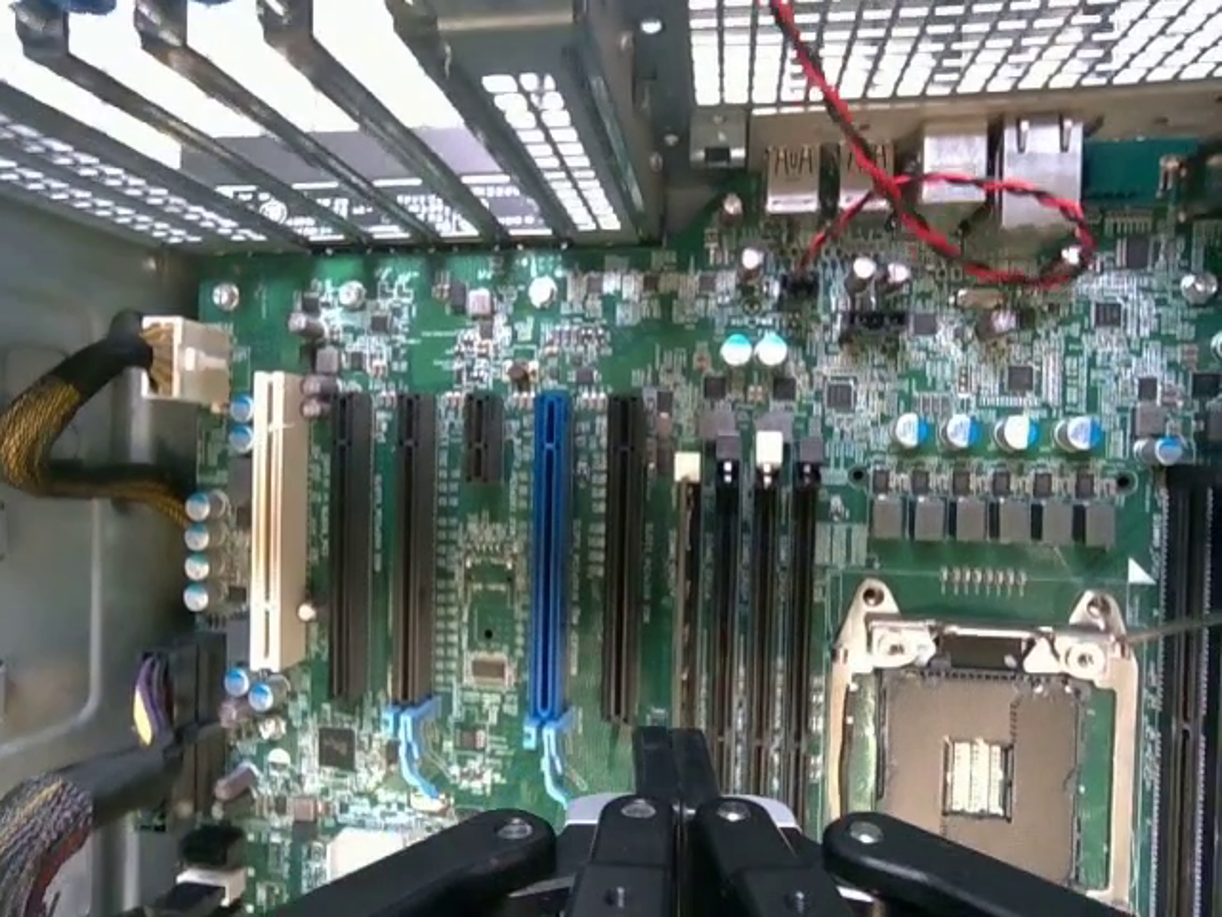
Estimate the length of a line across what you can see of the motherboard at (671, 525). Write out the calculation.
Actual size: about 27.5 cm
Edges: (193, 525), (1200, 527)
Apparent size = sqrt((1200 - 193)^2 + (527 - 525)^2) = 1007 px
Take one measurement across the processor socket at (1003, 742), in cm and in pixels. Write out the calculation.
Actual size: about 7.8 cm
Edges: (828, 732), (1137, 750)
Apparent size = sqrt((1137 - 828)^2 + (750 - 732)^2) = 310 px
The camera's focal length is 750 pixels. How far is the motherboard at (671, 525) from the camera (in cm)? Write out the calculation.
Distance = focal length * actual size / apparent size = 750 * 27.5 / 1007 = 20.5 cm
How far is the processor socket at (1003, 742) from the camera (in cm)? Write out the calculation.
Distance = focal length * actual size / apparent size = 750 * 7.8 / 310 = 18.9 cm
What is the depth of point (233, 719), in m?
0.220
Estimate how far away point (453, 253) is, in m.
0.221
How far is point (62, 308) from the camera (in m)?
0.195
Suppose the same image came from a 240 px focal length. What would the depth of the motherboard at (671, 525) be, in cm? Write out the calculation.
Distance = focal length * actual size / apparent size = 240 * 27.5 / 1007 = 6.6 cm
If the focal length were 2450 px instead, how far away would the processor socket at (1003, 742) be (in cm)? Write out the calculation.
Distance = focal length * actual size / apparent size = 2450 * 7.8 / 310 = 61.6 cm
